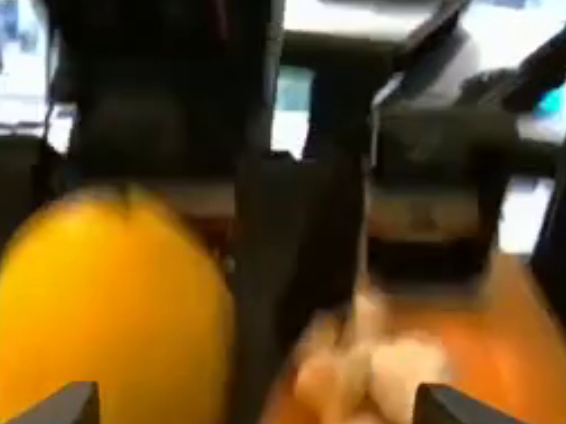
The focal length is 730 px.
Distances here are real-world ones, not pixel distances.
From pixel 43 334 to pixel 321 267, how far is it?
75mm

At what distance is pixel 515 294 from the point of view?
21.57 inches

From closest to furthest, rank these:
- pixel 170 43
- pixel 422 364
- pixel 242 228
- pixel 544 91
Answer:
1. pixel 242 228
2. pixel 170 43
3. pixel 422 364
4. pixel 544 91

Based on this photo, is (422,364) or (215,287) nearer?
(215,287)

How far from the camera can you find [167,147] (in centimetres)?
19.7

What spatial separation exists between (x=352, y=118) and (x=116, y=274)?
780 mm

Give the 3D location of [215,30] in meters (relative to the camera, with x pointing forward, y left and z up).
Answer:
(0.189, 0.018, 0.045)

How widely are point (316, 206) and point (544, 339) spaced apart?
1.198 ft

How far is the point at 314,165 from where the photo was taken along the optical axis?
0.564 feet

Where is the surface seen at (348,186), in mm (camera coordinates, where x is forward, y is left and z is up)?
(176, -15, 6)

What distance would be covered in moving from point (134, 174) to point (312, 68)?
28.07 inches

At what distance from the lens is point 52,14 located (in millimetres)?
182

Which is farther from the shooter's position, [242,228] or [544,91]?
[544,91]

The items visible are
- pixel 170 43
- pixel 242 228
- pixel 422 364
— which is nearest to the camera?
pixel 242 228

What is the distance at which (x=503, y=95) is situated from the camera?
0.565 metres

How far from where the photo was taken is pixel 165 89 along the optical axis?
0.197 m

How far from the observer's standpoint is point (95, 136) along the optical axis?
19.7 centimetres

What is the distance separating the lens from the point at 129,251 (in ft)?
0.439

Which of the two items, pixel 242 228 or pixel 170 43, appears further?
pixel 170 43

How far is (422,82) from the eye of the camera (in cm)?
95.8

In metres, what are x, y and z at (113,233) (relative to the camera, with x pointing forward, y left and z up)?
(0.134, 0.032, -0.004)

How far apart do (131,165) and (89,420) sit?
0.371 ft

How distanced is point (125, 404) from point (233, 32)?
10.4cm
